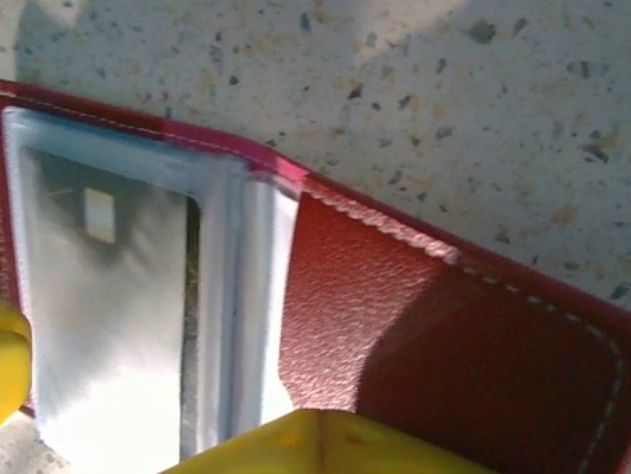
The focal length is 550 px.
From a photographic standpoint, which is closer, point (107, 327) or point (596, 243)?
point (596, 243)

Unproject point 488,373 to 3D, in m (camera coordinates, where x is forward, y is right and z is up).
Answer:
(0.091, 0.029, -0.023)

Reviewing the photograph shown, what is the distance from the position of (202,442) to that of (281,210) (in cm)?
5.9

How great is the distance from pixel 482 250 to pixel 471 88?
2.7 cm

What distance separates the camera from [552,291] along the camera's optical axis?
85 millimetres

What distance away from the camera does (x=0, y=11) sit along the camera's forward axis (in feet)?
0.437

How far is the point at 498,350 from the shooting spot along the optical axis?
0.089m

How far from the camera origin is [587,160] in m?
0.080

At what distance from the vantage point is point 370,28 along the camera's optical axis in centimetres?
9.0

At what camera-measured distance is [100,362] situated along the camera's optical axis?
0.133 m

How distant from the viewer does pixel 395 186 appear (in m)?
0.096

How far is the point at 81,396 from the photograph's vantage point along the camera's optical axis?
0.141m

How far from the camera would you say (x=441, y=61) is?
0.086 meters

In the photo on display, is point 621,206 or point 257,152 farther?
point 257,152

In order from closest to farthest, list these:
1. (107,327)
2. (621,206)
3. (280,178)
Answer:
(621,206) → (280,178) → (107,327)

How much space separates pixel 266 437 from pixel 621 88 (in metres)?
0.071

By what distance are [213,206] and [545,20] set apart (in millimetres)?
64

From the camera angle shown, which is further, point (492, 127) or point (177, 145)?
point (177, 145)

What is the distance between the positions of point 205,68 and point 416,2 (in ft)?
0.147

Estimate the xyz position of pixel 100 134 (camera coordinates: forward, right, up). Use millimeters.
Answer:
(116, -46, 22)

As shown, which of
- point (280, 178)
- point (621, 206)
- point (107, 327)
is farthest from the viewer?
point (107, 327)

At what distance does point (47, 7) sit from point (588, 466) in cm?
14.5

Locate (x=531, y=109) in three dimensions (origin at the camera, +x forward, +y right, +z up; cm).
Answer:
(8.2, 3.3, 1.9)
